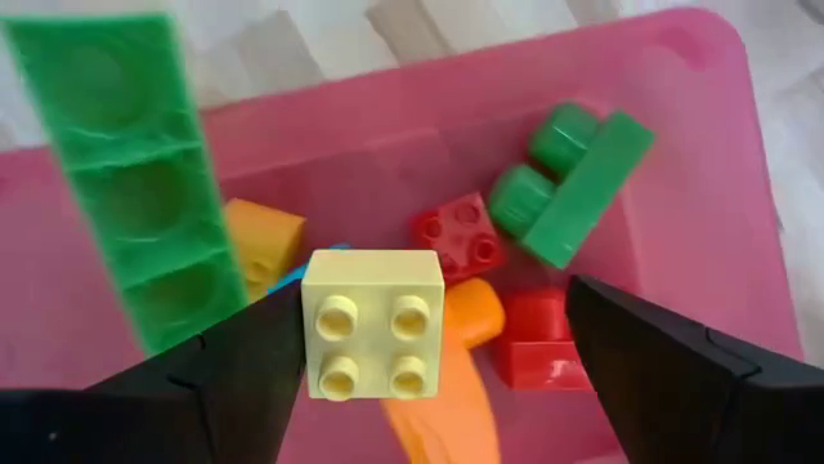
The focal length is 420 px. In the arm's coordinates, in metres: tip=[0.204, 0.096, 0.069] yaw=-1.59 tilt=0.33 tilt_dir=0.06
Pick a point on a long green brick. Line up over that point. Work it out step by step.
Long green brick: pixel (130, 193)
Going straight down, the gripper lands at: (449, 299)
Offset right in the picture: about -0.087 m
Offset up in the picture: about 0.027 m
Picture right, in the arm's axes = (cos(yaw), sin(yaw)) = (cos(-1.59), sin(-1.59)) = (-0.019, -1.000)
Picture up, in the arm's axes = (-sin(yaw), cos(yaw)) = (1.000, -0.019)
Move = offset right * picture right + offset up * picture up = -0.087 * (-0.019, -1.000) + 0.027 * (1.000, -0.019) = (0.029, 0.086) m
Goal = tip + move = (0.204, 0.096) + (0.029, 0.086) = (0.233, 0.182) m
Distance to move = sqrt(0.029^2 + 0.086^2) = 0.091 m
Lined up before moving (within 0.02 m)? 0.091 >= 0.02, so no
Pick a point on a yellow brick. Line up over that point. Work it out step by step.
Yellow brick: pixel (375, 324)
Going straight down, the gripper lands at: (449, 299)
Offset right in the picture: about -0.019 m
Offset up in the picture: about -0.004 m
Picture right, in the arm's axes = (cos(yaw), sin(yaw)) = (cos(-1.59), sin(-1.59)) = (-0.019, -1.000)
Picture up, in the arm's axes = (-sin(yaw), cos(yaw)) = (1.000, -0.019)
Move = offset right * picture right + offset up * picture up = -0.019 * (-0.019, -1.000) + (-0.004) * (1.000, -0.019) = (-0.004, 0.019) m
Goal = tip + move = (0.204, 0.096) + (-0.004, 0.019) = (0.200, 0.115) m
Distance to move = sqrt((-0.004)^2 + 0.019^2) = 0.019 m
Lined up before moving (within 0.02 m)? 0.019 < 0.02, so yes
